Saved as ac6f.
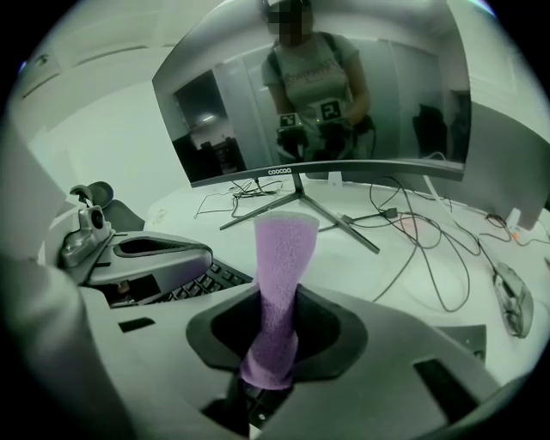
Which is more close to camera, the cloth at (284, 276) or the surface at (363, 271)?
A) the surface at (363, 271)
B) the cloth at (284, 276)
B
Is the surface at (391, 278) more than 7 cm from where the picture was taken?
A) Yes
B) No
A
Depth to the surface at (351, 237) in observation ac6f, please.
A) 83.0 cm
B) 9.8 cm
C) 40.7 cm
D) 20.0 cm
D
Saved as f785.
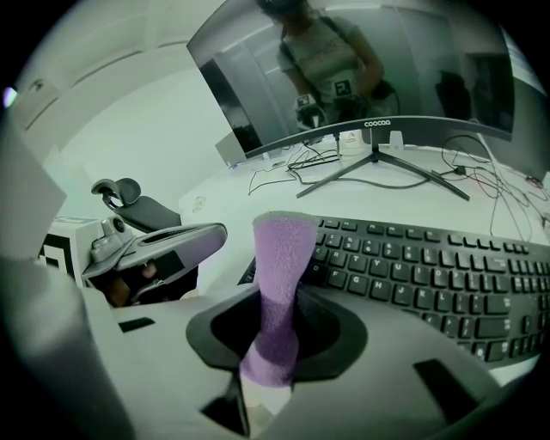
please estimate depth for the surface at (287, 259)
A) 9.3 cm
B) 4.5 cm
A
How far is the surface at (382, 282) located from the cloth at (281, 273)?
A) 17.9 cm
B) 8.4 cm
B
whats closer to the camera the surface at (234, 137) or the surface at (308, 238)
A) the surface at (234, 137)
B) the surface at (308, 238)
B
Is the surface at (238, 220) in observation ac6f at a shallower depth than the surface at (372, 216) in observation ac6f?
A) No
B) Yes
A
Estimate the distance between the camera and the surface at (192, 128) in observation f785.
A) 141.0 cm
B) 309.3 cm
A
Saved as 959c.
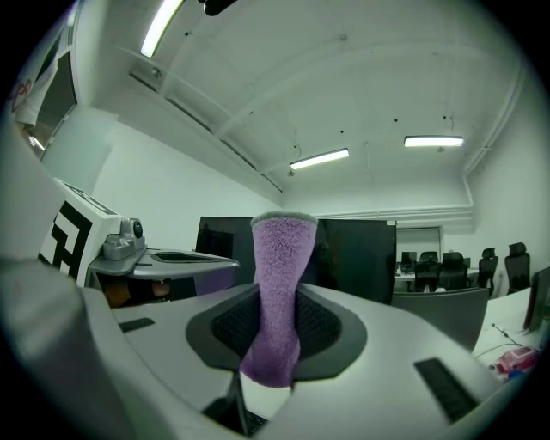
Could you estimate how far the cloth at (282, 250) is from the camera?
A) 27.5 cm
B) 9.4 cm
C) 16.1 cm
B
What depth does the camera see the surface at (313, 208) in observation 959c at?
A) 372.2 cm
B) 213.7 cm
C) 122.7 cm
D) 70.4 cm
A
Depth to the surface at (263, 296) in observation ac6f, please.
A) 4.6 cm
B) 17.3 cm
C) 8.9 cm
C
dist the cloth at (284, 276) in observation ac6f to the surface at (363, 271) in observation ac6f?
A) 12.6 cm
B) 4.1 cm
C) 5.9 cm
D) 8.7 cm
A
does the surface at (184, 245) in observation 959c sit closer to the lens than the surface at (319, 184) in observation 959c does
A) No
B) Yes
B
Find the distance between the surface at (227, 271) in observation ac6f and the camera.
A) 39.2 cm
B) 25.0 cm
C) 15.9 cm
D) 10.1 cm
C
